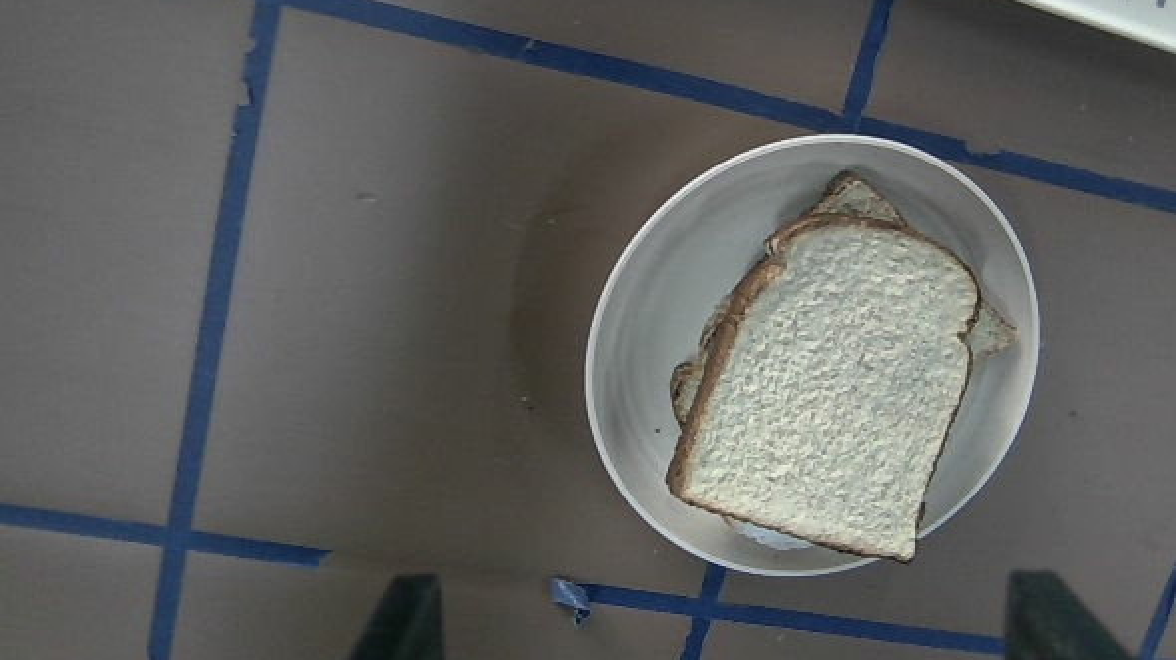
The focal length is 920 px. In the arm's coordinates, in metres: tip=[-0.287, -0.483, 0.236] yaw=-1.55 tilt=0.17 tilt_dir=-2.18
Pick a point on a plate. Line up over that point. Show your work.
Plate: pixel (698, 244)
Going straight down, the gripper lands at: (602, 299)
Error right in the image ≈ 0.044 m
Error up in the image ≈ 0.016 m
Image right, in the arm's axes = (cos(yaw), sin(yaw)) = (cos(-1.55), sin(-1.55)) = (0.021, -1.000)
Image up, in the arm's axes = (-sin(yaw), cos(yaw)) = (1.000, 0.021)
Move = error right × image right + error up × image up = 0.044 × (0.021, -1.000) + 0.016 × (1.000, 0.021) = (0.017, -0.044) m
Target = tip + move = (-0.287, -0.483) + (0.017, -0.044) = (-0.270, -0.527) m
Distance to move = √(0.017² + (-0.044)²) = 0.047 m
Lined up to begin with (within 0.02 m)? 0.047 ≥ 0.02, so no
